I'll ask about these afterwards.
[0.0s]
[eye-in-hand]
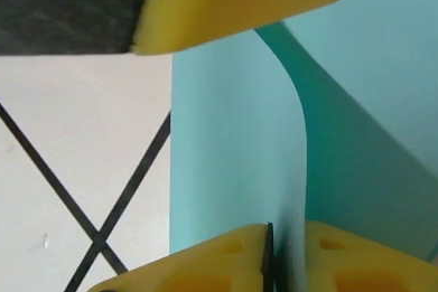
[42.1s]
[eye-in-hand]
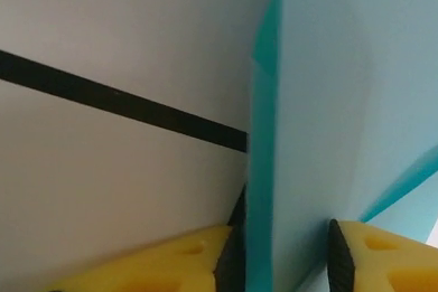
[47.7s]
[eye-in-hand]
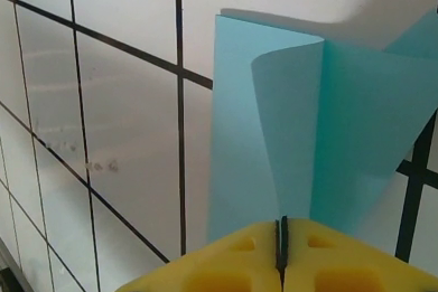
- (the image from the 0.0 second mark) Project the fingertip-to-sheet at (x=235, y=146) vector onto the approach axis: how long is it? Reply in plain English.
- 0.020 m or so.
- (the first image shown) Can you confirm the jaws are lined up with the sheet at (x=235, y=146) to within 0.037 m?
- yes
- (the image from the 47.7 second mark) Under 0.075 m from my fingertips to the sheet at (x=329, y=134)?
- yes
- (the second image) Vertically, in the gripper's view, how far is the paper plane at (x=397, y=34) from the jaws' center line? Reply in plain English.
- Looks like 0.036 m up.
